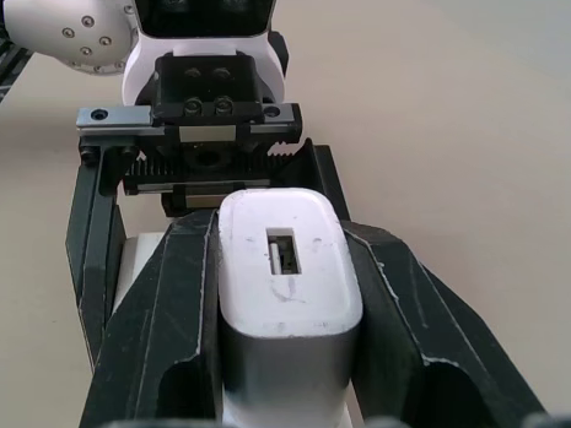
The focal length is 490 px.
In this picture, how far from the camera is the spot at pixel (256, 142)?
Roughly 167mm.

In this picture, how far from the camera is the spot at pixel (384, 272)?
Roughly 75mm.

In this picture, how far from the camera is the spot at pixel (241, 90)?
Roughly 161mm.

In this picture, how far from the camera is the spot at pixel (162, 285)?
Roughly 69mm.

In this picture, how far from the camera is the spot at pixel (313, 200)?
Roughly 95mm.

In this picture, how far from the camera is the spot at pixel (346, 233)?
Roughly 91mm.

